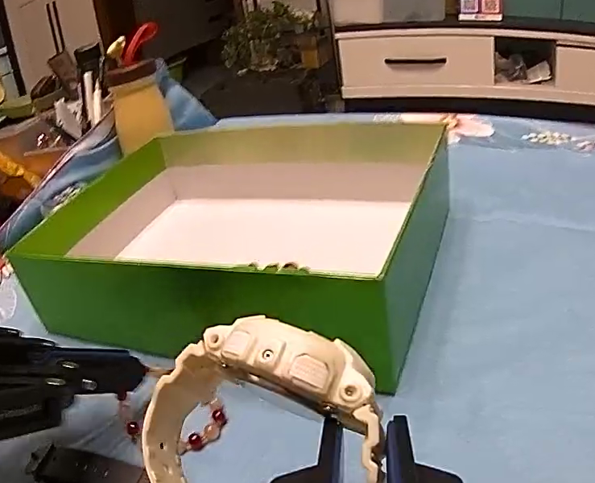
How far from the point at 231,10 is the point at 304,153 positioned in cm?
397.6

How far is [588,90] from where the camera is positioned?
5.249ft

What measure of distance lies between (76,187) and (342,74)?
158.1 centimetres

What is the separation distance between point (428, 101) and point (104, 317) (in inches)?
72.30

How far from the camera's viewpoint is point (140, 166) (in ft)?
1.471

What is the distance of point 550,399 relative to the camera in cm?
21.7

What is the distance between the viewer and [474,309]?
0.940 feet

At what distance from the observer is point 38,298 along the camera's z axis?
326mm

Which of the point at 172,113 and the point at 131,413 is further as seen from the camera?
the point at 172,113

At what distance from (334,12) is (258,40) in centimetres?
38.3

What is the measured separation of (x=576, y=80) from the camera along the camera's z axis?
1.601 m

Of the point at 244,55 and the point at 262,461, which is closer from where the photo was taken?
the point at 262,461

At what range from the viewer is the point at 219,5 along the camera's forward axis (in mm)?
3760

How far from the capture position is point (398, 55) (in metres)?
1.799

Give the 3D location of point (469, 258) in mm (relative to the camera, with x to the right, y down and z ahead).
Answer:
(120, 10, 333)

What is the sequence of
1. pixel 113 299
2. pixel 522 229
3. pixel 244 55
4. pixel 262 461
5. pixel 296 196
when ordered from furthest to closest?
pixel 244 55, pixel 296 196, pixel 522 229, pixel 113 299, pixel 262 461

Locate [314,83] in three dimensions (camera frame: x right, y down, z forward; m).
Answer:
(0.057, -0.673, 2.036)

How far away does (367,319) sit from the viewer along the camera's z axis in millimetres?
219

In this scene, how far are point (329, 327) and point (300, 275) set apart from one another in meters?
0.030

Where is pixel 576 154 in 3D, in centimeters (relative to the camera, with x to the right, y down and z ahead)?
(28.7, -9.9, 45.7)

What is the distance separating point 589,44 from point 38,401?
195.6 centimetres

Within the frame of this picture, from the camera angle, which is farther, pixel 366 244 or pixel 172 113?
pixel 172 113

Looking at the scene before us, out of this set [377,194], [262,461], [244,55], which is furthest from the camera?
[244,55]
